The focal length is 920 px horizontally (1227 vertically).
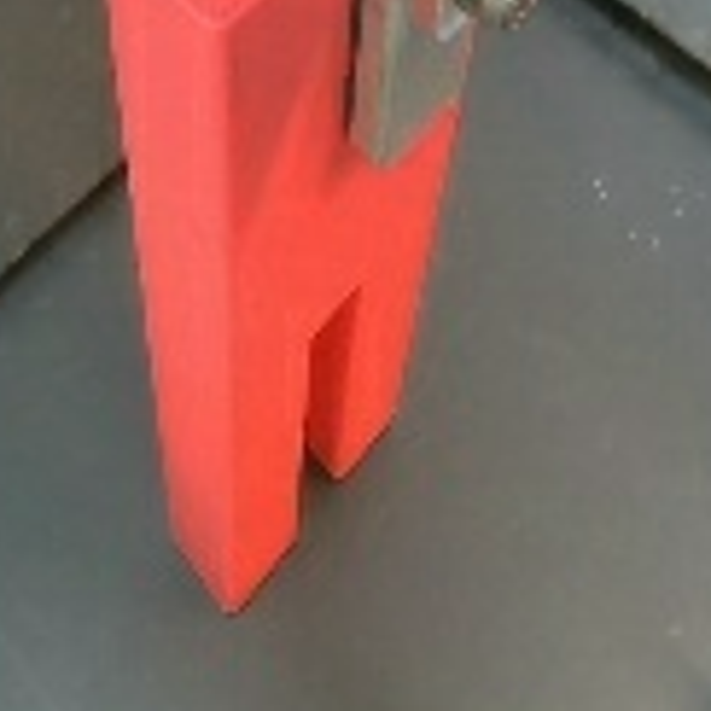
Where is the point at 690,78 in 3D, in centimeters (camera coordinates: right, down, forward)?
(11.6, -7.3, 32.3)

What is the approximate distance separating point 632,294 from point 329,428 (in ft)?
0.339

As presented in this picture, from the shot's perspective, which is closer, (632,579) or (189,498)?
(189,498)

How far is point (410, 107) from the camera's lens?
0.491 ft

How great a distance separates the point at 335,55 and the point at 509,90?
7.32 inches

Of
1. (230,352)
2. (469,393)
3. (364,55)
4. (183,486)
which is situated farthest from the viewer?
(469,393)

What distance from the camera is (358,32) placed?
0.456 ft

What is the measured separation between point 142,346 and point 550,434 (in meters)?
0.116

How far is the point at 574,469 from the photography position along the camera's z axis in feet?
0.852

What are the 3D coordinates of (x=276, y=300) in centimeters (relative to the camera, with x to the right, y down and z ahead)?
(-1.5, -0.8, 16.8)

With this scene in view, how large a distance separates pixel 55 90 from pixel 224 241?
13.9 cm

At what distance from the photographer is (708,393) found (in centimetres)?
27.3

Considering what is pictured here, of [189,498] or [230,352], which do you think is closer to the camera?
[230,352]

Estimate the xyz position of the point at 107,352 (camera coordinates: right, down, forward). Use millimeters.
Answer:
(-71, -1, 257)

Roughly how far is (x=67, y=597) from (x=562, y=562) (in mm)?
128

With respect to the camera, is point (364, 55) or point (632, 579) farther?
point (632, 579)

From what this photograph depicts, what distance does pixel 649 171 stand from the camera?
30.4cm

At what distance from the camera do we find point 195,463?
8.12 inches

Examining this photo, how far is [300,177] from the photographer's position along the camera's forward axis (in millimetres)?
150

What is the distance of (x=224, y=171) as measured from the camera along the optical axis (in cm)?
13.4

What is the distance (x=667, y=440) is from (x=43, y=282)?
0.596 ft

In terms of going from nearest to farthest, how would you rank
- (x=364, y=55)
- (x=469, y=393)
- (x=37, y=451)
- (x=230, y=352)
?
1. (x=364, y=55)
2. (x=230, y=352)
3. (x=37, y=451)
4. (x=469, y=393)

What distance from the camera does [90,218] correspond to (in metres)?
0.274
